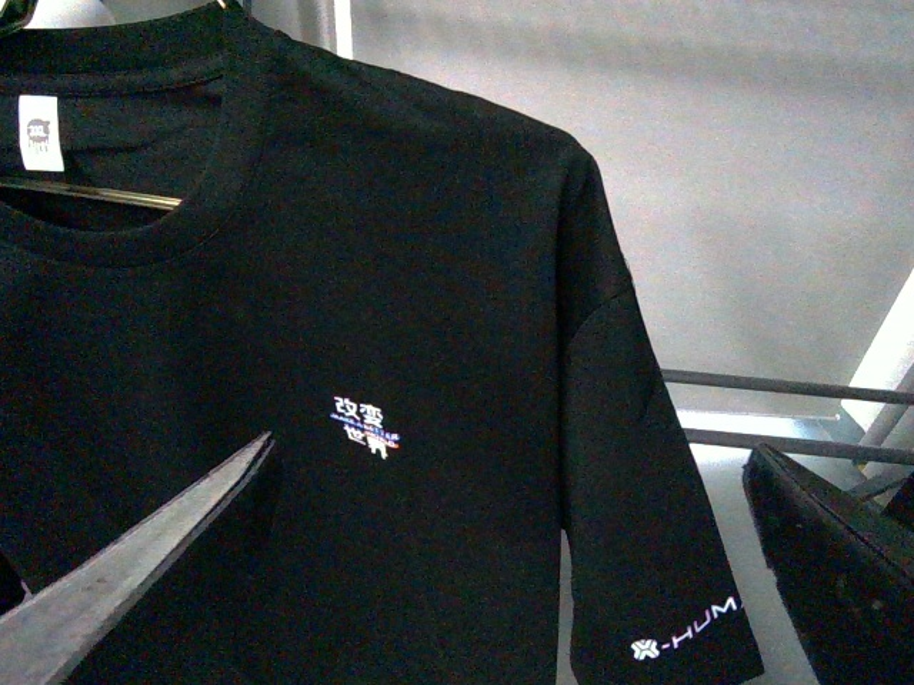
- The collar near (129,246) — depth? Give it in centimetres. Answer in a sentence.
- It's 27 cm away.
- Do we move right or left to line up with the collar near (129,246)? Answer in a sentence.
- The answer is left.
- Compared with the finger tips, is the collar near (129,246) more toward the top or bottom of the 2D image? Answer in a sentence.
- The collar near (129,246) is nearer the top of the 2D image than the finger tips.
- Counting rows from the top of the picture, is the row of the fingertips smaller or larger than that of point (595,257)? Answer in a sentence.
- The row number is larger for the fingertips.
